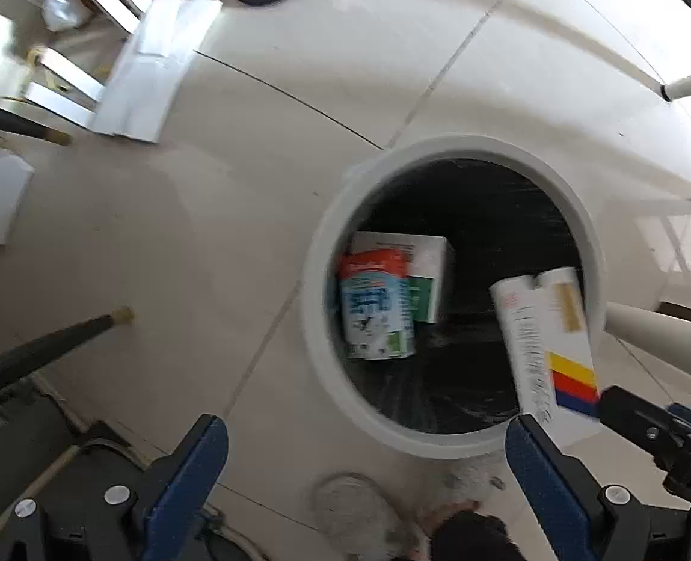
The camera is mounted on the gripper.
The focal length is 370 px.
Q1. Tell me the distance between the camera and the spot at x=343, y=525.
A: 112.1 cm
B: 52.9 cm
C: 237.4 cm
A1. B

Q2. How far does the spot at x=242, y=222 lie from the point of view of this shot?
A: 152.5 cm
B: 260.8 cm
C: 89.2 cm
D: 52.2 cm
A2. D

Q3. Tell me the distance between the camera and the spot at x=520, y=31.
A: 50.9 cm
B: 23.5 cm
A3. A

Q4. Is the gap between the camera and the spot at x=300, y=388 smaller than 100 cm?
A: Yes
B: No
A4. A

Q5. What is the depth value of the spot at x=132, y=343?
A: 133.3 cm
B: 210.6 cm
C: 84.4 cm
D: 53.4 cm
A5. D

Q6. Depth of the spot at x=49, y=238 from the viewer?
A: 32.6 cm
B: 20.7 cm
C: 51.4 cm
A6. C

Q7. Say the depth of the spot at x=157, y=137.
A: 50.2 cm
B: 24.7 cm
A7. A

